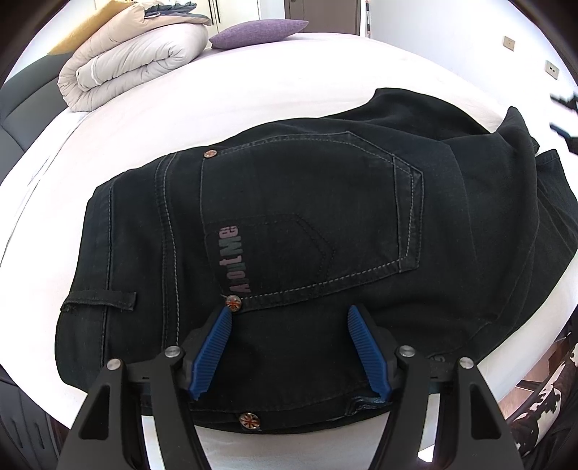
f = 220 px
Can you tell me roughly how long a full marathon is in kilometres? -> About 42 kilometres
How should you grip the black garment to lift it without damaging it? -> Pinch a fold gently, then lift slowly
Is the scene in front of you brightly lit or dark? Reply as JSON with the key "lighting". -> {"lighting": "bright"}
Could you work out the distance between the metal button located at <249, 421> and the copper rivet located at <233, 302>, in m? -> 0.064
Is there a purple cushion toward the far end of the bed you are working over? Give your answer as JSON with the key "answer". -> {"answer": "yes"}
Which is farther from the spot the photo was taken from, the spot located at <307, 231> or the white bed located at <252, 83>? -> white bed
What's the camera depth reading for the metal button located at <249, 421>, in m? -> 0.086
